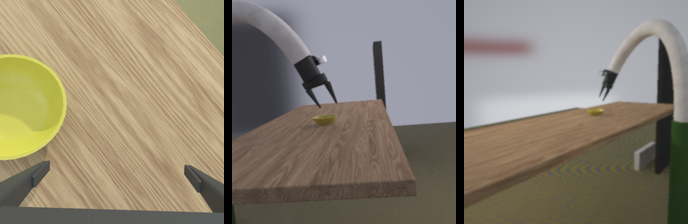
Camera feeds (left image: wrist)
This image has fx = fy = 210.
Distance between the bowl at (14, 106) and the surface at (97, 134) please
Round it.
Roughly 9 centimeters

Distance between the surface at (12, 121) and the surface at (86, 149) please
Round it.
Roughly 8 centimeters

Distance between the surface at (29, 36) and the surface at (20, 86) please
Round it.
Roughly 6 centimeters

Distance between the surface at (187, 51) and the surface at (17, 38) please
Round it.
Roughly 20 centimeters

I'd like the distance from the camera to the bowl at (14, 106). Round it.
Roughly 22 centimeters

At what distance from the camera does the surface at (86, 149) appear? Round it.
Roughly 22 centimeters

